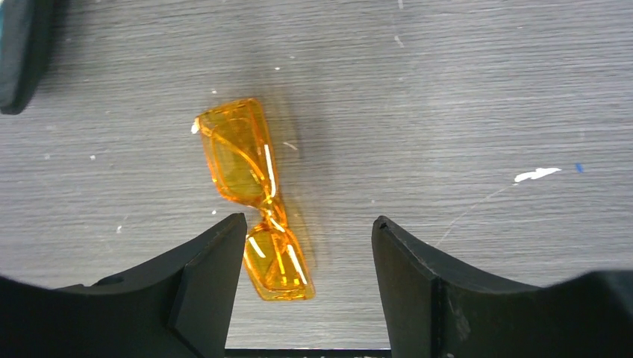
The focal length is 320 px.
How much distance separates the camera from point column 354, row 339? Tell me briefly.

About 26.9 cm from the camera.

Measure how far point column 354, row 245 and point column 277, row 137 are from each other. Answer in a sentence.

The distance is about 9.9 cm.

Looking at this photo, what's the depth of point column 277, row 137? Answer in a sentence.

That's 22.0 cm.

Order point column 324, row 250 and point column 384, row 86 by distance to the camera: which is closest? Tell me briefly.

Point column 384, row 86, I think.

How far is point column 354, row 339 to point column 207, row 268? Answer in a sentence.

I'd say 21.1 cm.

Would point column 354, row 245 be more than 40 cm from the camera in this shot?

no

